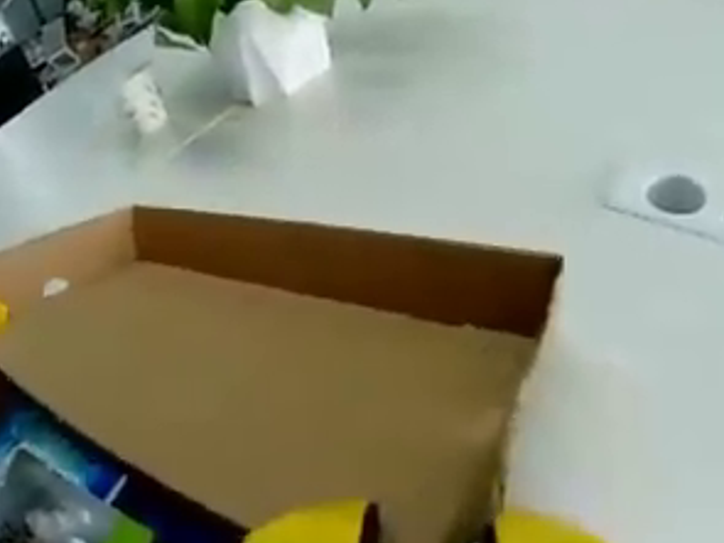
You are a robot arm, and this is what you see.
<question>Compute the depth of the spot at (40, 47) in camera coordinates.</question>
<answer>Roughly 3.986 m.</answer>
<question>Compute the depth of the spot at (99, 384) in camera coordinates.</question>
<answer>Roughly 0.194 m.</answer>
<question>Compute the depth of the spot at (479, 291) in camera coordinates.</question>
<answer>Roughly 0.232 m.</answer>
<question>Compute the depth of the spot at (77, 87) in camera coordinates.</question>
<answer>Roughly 1.127 m.</answer>
